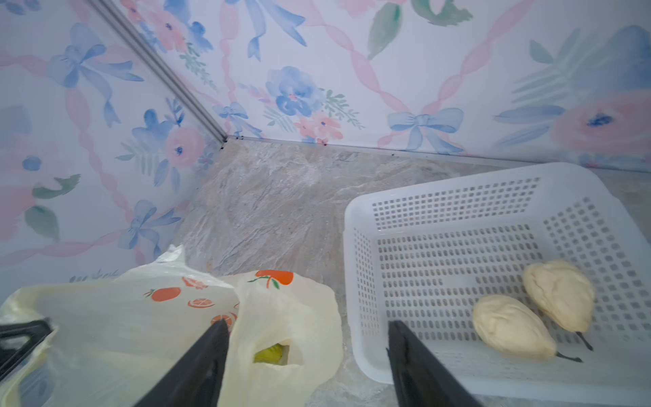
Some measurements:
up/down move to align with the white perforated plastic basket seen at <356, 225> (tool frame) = 14 centimeters down
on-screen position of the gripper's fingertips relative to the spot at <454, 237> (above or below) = below
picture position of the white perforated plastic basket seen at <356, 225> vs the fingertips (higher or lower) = higher
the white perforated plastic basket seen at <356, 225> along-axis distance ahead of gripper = 30 centimeters
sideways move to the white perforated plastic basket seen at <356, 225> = 8 centimeters to the right
